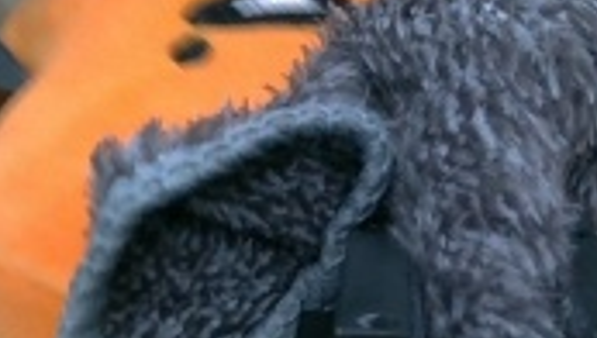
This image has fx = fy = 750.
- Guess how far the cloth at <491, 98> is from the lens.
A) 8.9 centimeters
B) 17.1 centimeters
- A
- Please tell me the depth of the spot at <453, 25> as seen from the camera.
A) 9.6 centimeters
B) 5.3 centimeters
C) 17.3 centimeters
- A
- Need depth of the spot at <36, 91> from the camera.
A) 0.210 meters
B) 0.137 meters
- B
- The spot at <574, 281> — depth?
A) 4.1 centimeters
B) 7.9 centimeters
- B
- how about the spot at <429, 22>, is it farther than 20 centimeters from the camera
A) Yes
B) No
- B
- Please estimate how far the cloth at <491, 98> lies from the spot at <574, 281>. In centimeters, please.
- 2.4 centimeters
